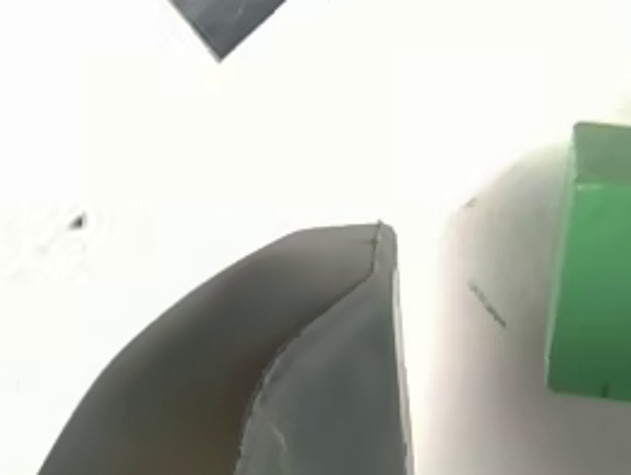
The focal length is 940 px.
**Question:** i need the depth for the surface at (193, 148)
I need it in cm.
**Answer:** ~20.9 cm.

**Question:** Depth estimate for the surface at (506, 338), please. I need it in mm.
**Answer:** ~206 mm.

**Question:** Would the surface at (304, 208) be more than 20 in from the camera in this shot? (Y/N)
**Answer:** N.

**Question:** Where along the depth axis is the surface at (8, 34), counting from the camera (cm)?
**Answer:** ~21.0 cm.

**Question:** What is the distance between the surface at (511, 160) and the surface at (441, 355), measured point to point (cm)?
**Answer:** ~4.8 cm.

